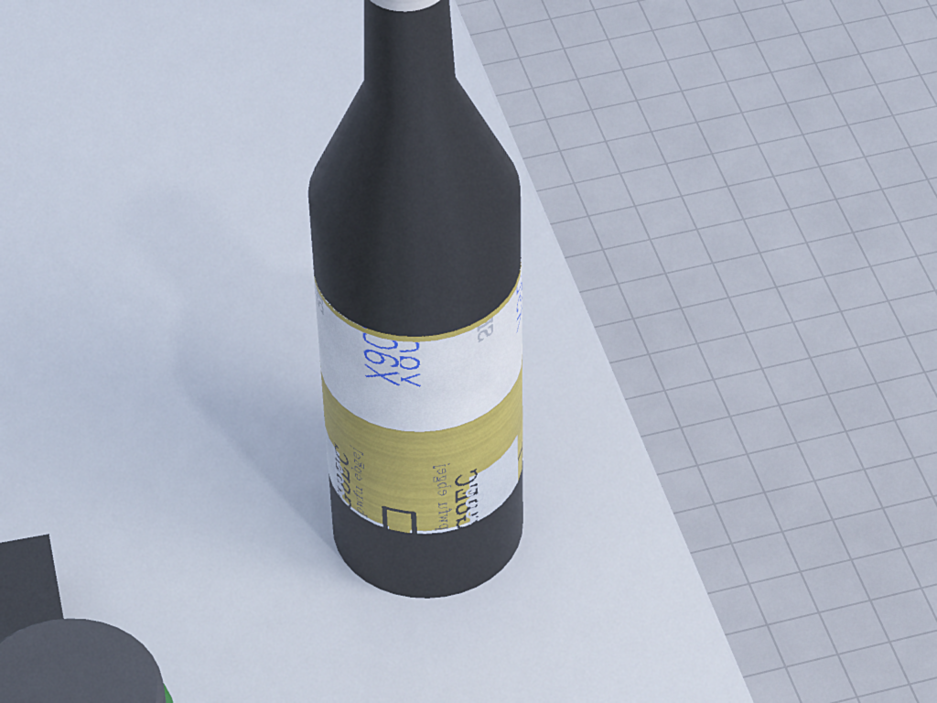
Question: What's the range from the camera to the point at x=622, y=364, in feet? Digits only.
Answer: 7.6

Question: Using depth, how far is the point at x=622, y=364 from the point at x=70, y=679, in feet? Digits only.
Answer: 4.2

Question: How far from the point at x=749, y=623 is the point at x=43, y=488, in feet? Digits only.
Answer: 3.0

Question: Is the point at x=70, y=679 in excess of 1.8 ft from the lens? Yes or no?
Answer: Yes.

Question: What is the depth value of the point at x=434, y=76, in feet? Digits only.
Answer: 3.7

Question: Find the depth of the point at x=594, y=463. Measure in feet. Digits only.
Answer: 4.4

Question: For the point at x=43, y=488 and the point at x=749, y=623, whose distance to the camera is larger?
Answer: point at x=749, y=623

Question: Compute the norm of the vector from the point at x=434, y=76 to the point at x=594, y=463. Measure in feet. Digits only.
Answer: 0.9

